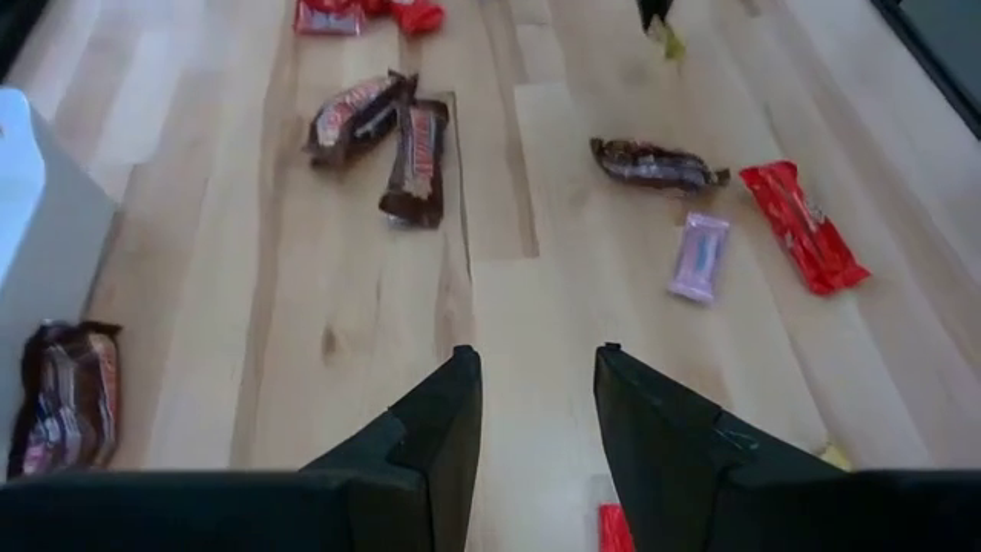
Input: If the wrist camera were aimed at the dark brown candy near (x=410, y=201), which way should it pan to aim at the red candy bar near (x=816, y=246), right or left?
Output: right
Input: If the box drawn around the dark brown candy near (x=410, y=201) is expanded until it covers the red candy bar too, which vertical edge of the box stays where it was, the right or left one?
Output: left
